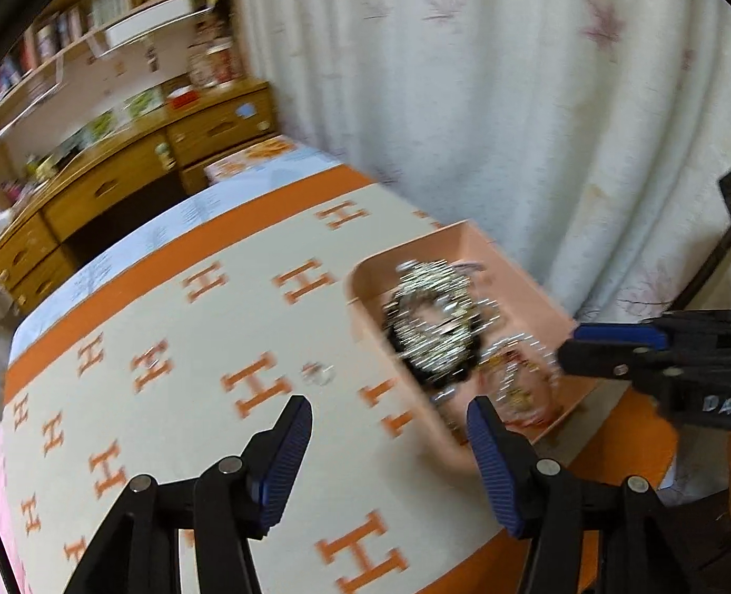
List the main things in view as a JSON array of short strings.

["black gripper fingers", "peach container", "shiny jewelry-like items", "small ring-like object", "white cover with orange pattern", "pale curtain", "wooden drawers", "shelf"]

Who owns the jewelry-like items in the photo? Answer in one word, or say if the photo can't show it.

Unknown

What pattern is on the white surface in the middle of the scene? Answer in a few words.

Orange H-shaped motifs

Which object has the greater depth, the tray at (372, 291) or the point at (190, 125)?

the point at (190, 125)

